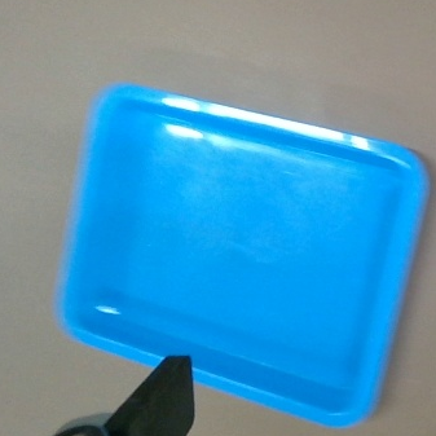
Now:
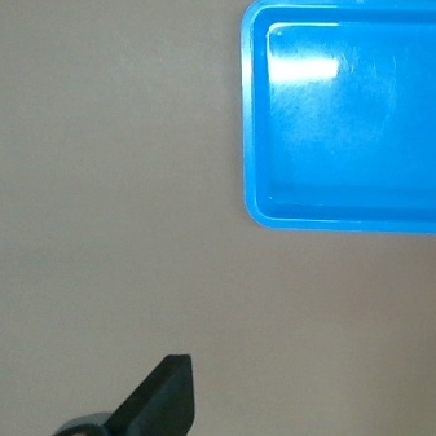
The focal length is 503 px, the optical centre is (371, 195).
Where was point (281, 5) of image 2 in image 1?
[139, 98]
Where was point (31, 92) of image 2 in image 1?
out of view
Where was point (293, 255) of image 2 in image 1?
[102, 378]
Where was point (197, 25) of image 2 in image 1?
[58, 95]
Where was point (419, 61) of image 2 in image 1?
[285, 189]
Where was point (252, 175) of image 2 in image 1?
[67, 277]
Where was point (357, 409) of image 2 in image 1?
out of view
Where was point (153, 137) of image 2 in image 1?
out of view
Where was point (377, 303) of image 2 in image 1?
out of view
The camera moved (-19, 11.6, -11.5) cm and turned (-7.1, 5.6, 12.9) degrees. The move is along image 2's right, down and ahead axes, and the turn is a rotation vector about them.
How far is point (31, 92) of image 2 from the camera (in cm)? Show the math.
In image 1: out of view, so can't triangulate
Depth ≈ 60.0 cm
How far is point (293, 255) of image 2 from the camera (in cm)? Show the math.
In image 1: (102, 378)
Lens distortion: small
Corrected for the turn = (102, 378) rotated by (7.1, -5.6, -12.9) degrees = (92, 379)
Parallax in x = 92 - 293 = -201 px
Pixels from centre = 92 - 371 = -279 px
Depth = (focal length × move right - pixels from centre × move ahead) / parallax = (503 × (-19) - (-279) × (-11.5)) / (-201) = (-9557 - 3208.5) / (-201) = -12765.5 / (-201) = 63.5 cm
